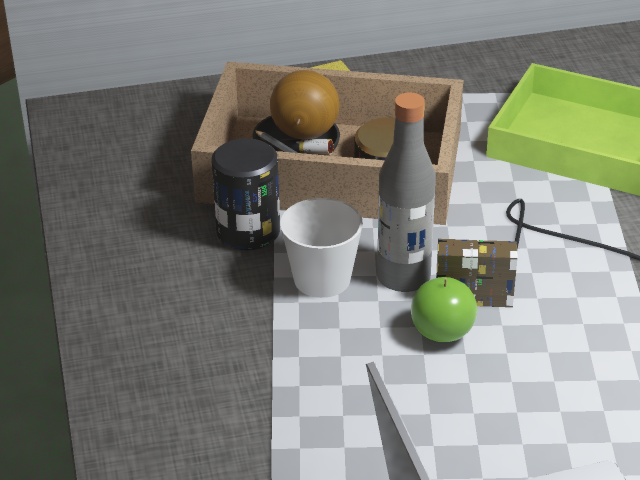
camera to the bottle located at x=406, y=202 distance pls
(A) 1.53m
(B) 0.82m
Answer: A
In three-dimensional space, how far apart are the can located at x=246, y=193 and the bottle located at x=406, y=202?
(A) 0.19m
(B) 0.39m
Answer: A
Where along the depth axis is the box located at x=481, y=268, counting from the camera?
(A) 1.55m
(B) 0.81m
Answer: A
